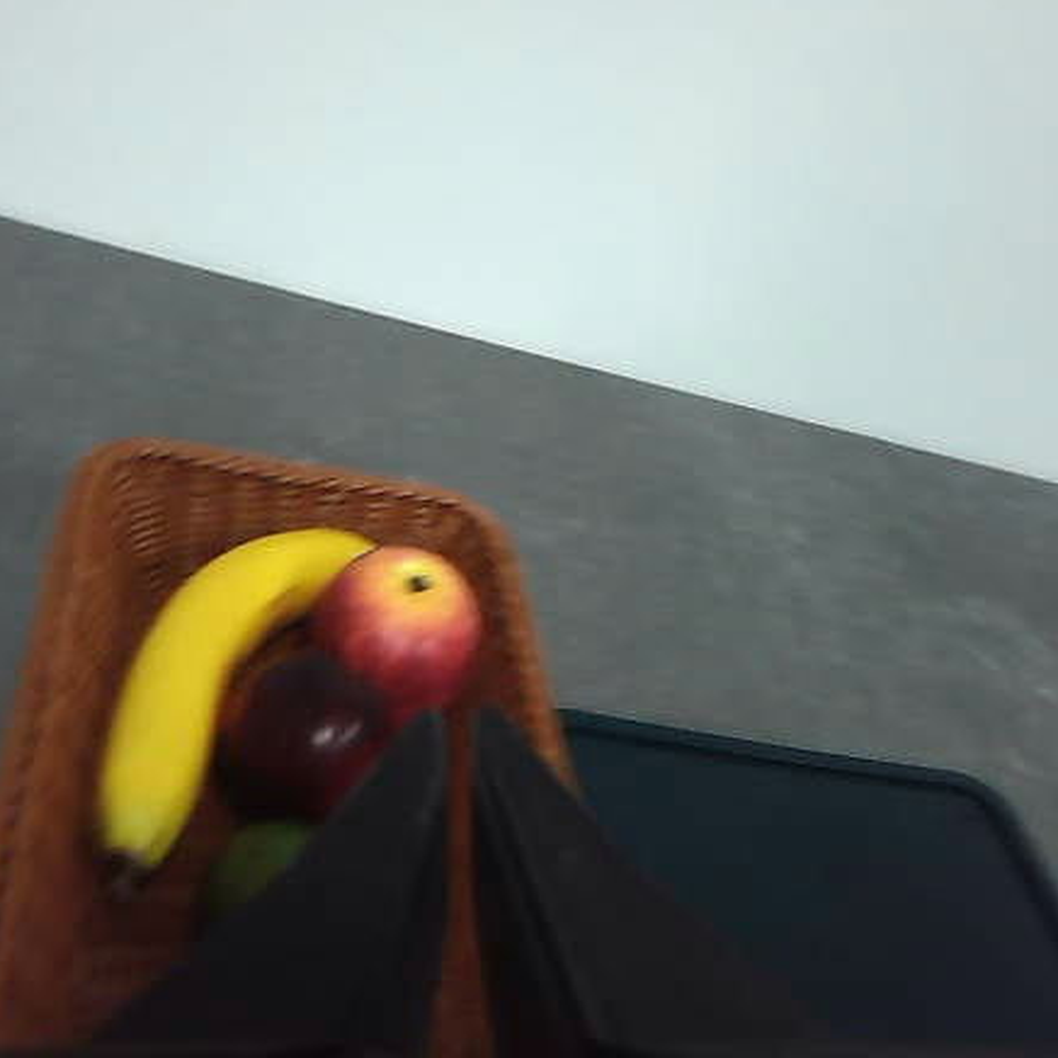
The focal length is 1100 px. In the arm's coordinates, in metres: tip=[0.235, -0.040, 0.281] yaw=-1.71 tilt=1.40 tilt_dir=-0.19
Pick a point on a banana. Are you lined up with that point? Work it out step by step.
Banana: pixel (200, 661)
Where the gripper would land, going straight down: below the picture
Offset right in the picture ≈ -0.038 m
Offset up in the picture ≈ 0.227 m
Picture right, in the arm's axes = (cos(yaw), sin(yaw)) = (cos(-1.71), sin(-1.71)) = (-0.139, -0.990)
Picture up, in the arm's axes = (-sin(yaw), cos(yaw)) = (0.990, -0.139)
Move = offset right × picture right + offset up × picture up = -0.038 × (-0.139, -0.990) + 0.227 × (0.990, -0.139) = (0.230, 0.006) m
New position = tip + move = (0.235, -0.040) + (0.230, 0.006) = (0.465, -0.034) m
Length of the move = √(0.230² + 0.006²) = 0.230 m
Lined up (within 0.02 m)? 0.230 ≥ 0.02, so no
